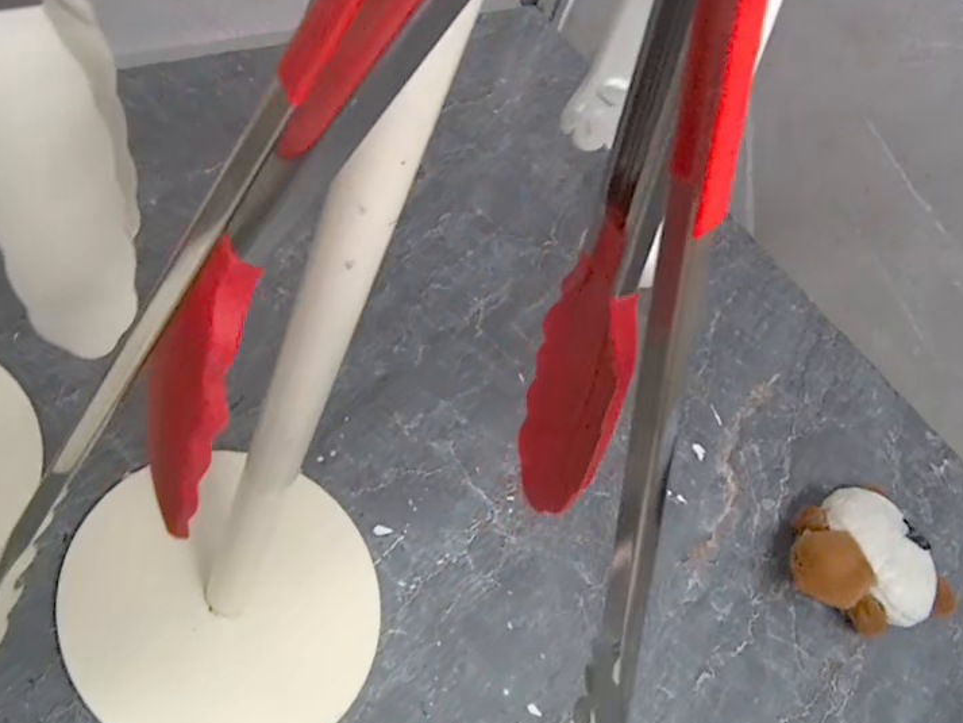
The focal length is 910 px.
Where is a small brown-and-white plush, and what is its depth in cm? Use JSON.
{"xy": [861, 556], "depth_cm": 48.0}
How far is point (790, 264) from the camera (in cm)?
71.8
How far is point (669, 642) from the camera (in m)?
0.454
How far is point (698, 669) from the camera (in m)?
0.451
